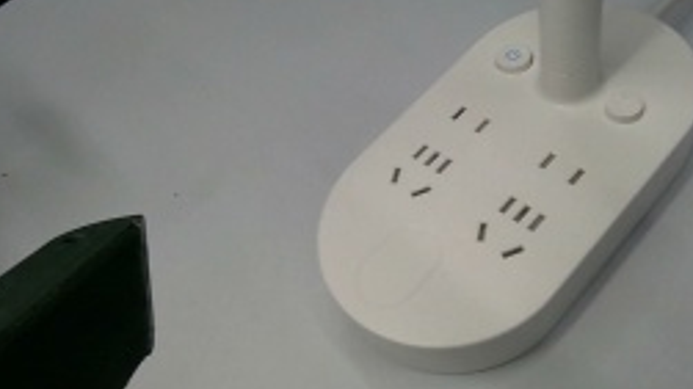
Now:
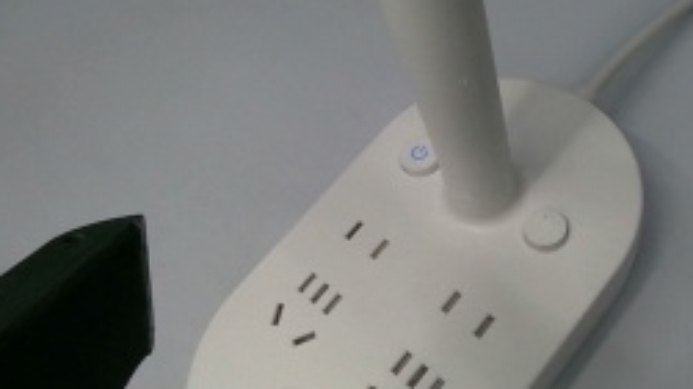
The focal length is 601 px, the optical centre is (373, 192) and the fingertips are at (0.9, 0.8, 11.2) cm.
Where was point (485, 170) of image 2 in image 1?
[583, 57]
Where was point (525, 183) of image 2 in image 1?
[605, 75]
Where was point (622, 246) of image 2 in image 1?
[689, 119]
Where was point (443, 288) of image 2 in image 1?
[539, 151]
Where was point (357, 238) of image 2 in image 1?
[462, 119]
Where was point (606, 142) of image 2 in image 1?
[672, 47]
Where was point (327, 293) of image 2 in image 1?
[438, 159]
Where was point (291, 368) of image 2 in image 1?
[411, 212]
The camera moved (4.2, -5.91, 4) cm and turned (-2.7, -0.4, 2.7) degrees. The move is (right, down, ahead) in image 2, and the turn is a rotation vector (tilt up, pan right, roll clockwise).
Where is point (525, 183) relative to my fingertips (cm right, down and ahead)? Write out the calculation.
Same point in image 1: (605, 75)
Lens distortion: small
With the camera's turn undone = (605, 75) rotated by (2.7, 0.4, -2.7) degrees = (606, 34)
Shift in y = 34 - 183 = -149 px
Pixels from centre = 34 - 192 = -158 px
Depth = (focal length · move down - pixels from centre · move ahead) / shift = (601 · (-5.91) - (-158) · 4) / (-149) = (-3551.91 - (-632)) / (-149) = -2919.91 / (-149) = 19.6 cm
Right of the camera = (x - centre x) · depth / focal length = (525 - 373) · 19.6 / 601 = 5.0 cm
Down from the camera = (y - centre y) · depth / focal length = (183 - 192) · 19.6 / 601 = -0.3 cm
From the fingertips = (right, down, depth) - fingertips = (5.0, -0.3, 19.6) - (0.9, 0.8, 11.2) = (4.1, -1.1, 8.4) cm
Is that point where the fingertips would close? no
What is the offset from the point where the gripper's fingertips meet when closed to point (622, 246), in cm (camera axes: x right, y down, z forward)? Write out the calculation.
Same point in image 1: (689, 119)
Lens distortion: small
With the camera's turn undone = (689, 119) rotated by (2.7, 0.4, -2.7) degrees = (692, 75)
Shift in y = 75 - 246 = -171 px
Pixels from centre = 75 - 192 = -117 px
Depth = (focal length · move down - pixels from centre · move ahead) / shift = (601 · (-5.91) - (-117) · 4) / (-171) = (-3551.91 - (-468)) / (-171) = -3083.91 / (-171) = 18.0 cm
Right of the camera = (x - centre x) · depth / focal length = (622 - 373) · 18.0 / 601 = 7.5 cm
Down from the camera = (y - centre y) · depth / focal length = (246 - 192) · 18.0 / 601 = 1.6 cm
From the fingertips = (right, down, depth) - fingertips = (7.5, 1.6, 18.0) - (0.9, 0.8, 11.2) = (6.6, 0.8, 6.8) cm
Is that point where the fingertips would close? no
